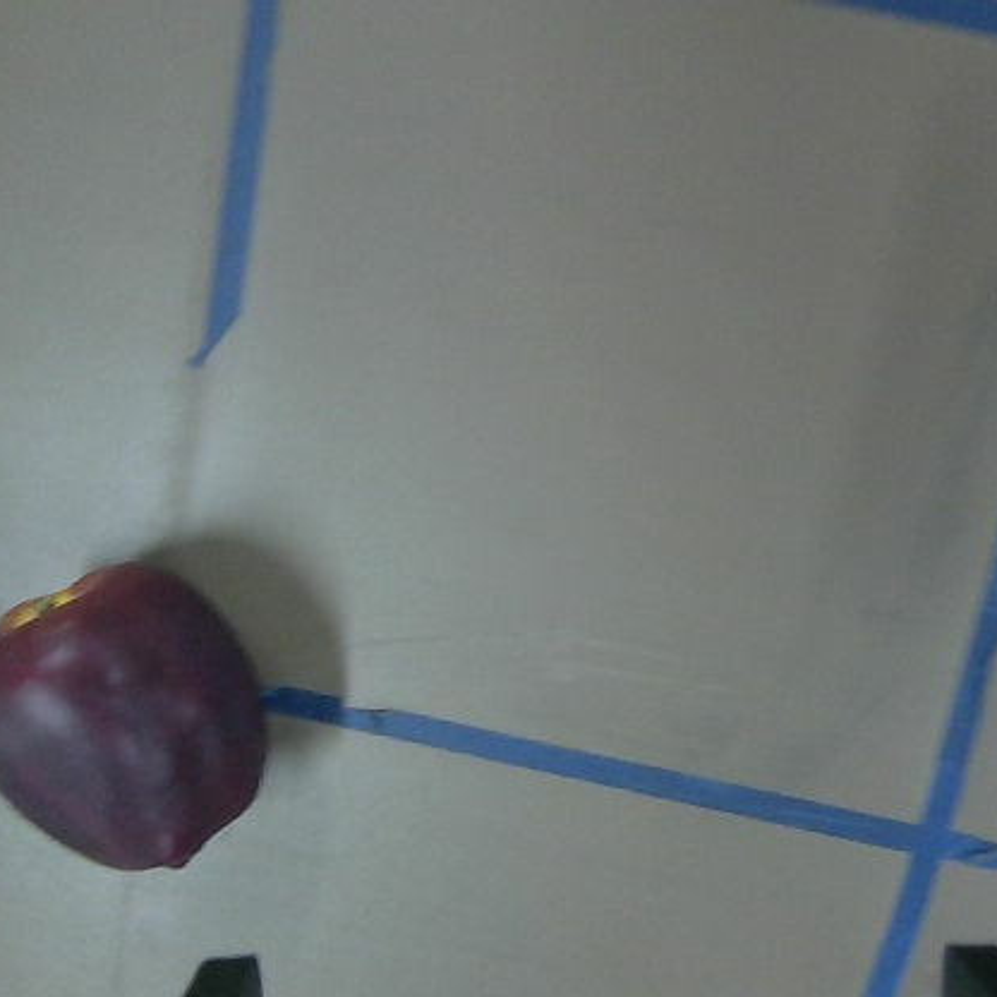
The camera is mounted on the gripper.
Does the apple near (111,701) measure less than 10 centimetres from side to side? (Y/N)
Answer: Y
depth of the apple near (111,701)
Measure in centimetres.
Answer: Roughly 29.6 centimetres from the viewpoint.
